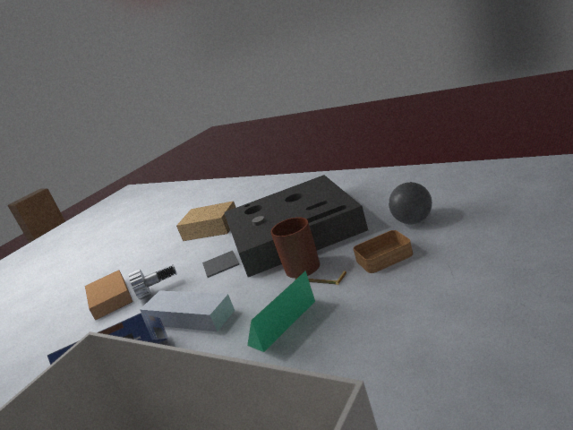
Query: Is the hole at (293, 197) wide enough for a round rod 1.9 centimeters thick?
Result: yes
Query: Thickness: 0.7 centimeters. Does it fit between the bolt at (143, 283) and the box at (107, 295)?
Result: yes
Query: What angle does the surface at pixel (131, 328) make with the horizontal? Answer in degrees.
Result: 57
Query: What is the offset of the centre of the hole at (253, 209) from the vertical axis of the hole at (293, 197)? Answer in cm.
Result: 7.9
